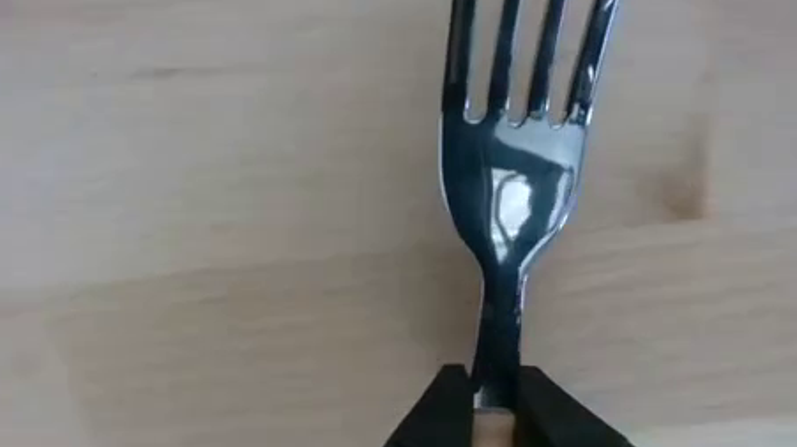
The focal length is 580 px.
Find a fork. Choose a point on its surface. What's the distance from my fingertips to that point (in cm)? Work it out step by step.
Where the fingertips would meet: pixel (492, 386), depth ≈ 10.9 cm
Fork: pixel (509, 158), depth ≈ 8.9 cm
Forward = object depth - fingertip depth = 8.9 - 10.9 = -2.0 cm
Right of the fingertips ≈ 0.1 cm
Down from the fingertips ≈ -3.9 cm
Straight-line distance = √(forward² + right² + down²) = √((-2.0)² + 0.1² + (-3.9)²) = 4.4 cm
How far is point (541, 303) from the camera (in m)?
0.114
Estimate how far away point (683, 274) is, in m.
0.113
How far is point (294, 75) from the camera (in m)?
0.099
